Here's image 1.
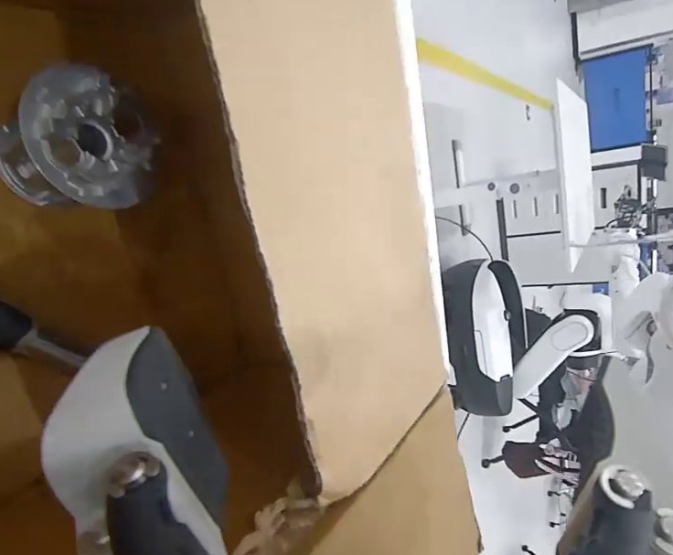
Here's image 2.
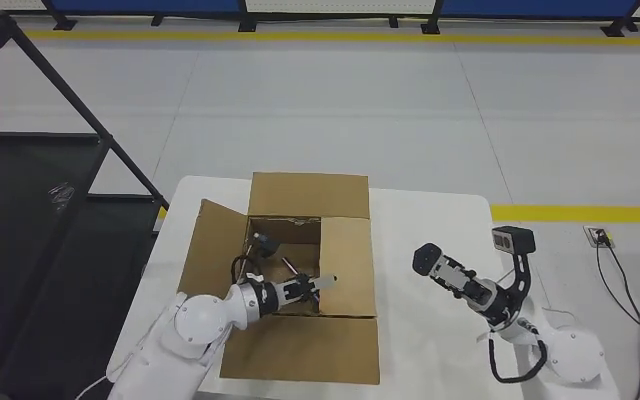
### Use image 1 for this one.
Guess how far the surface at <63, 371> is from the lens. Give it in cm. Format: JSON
{"estimate_cm": 23}

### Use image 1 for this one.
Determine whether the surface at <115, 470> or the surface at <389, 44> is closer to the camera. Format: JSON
{"estimate": "surface at <115, 470>"}

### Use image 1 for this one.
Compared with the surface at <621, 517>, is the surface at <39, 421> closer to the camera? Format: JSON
{"estimate": false}

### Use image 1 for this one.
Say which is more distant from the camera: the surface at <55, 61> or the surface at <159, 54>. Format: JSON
{"estimate": "surface at <159, 54>"}

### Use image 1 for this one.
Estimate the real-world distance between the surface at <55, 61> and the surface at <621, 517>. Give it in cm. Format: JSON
{"estimate_cm": 30}

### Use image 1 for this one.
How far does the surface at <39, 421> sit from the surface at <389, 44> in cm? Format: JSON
{"estimate_cm": 24}

